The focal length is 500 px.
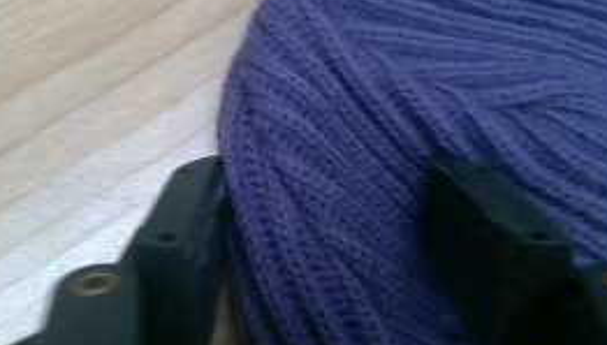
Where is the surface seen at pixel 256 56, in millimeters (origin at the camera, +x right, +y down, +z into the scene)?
(-9, -22, 96)

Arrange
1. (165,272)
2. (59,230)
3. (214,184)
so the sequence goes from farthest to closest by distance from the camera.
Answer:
(59,230) → (214,184) → (165,272)

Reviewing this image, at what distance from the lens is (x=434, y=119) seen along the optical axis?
0.303ft

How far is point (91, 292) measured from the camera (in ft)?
0.206

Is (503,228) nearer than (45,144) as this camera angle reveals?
Yes

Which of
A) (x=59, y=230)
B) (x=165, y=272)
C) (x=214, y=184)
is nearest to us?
(x=165, y=272)

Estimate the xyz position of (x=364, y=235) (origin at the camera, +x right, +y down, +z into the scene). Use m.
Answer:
(0.011, 0.011, 0.089)

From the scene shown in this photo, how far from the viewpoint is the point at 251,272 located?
88 mm

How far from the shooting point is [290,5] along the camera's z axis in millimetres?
99

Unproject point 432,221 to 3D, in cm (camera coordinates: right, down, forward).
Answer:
(2.3, 0.9, 9.1)

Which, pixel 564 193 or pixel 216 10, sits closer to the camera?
pixel 564 193

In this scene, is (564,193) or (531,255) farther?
(564,193)

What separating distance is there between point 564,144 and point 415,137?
2.9 centimetres

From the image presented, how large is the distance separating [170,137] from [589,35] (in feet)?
0.311

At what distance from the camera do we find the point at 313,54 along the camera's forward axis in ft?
0.314

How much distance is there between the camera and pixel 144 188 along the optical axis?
0.112 meters

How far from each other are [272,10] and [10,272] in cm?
7.8

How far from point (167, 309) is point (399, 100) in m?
0.054

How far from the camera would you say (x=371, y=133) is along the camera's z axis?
0.092 m

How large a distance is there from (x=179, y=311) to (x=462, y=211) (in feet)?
0.150

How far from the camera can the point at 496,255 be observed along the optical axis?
72 mm

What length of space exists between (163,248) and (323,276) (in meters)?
0.031

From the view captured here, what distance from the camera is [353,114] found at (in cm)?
9.3
